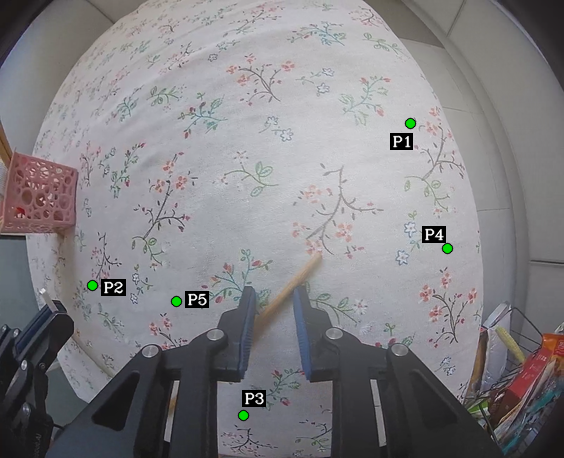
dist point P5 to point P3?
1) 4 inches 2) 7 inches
1
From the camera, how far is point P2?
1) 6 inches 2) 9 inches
1
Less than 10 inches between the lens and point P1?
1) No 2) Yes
2
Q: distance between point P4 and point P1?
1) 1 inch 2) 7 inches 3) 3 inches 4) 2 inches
3
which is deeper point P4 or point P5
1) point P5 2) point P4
1
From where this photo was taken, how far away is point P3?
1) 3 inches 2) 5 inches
2
